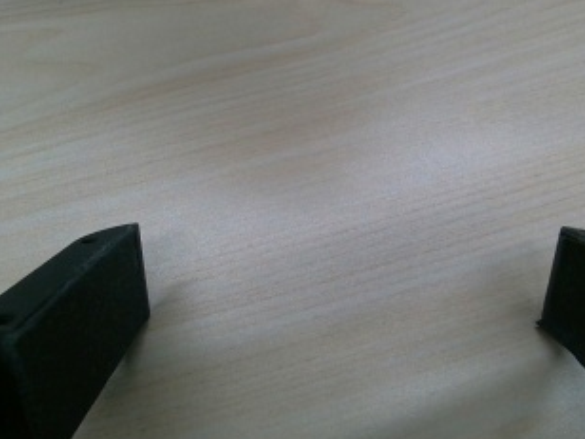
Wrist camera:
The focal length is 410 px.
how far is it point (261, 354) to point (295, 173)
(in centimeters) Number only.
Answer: 5.0
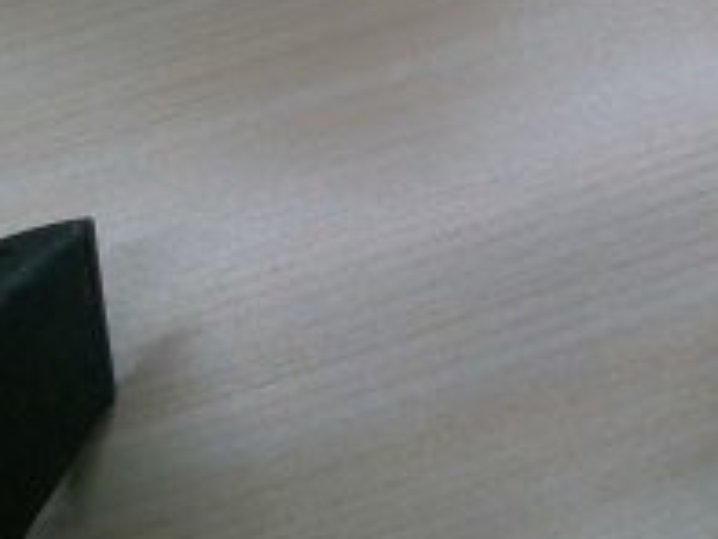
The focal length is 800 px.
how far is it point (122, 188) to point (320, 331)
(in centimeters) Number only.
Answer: 3.7
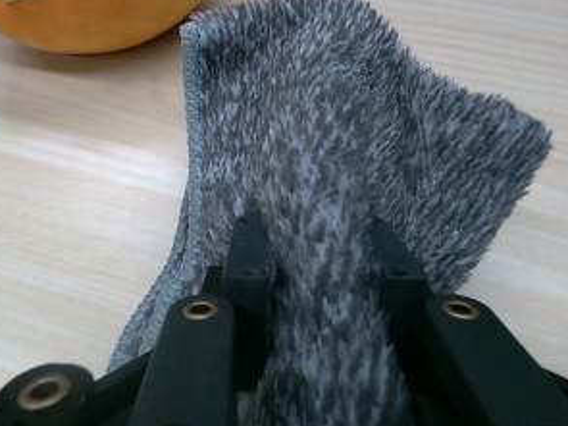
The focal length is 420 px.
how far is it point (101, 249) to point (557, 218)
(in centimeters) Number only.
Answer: 18.2
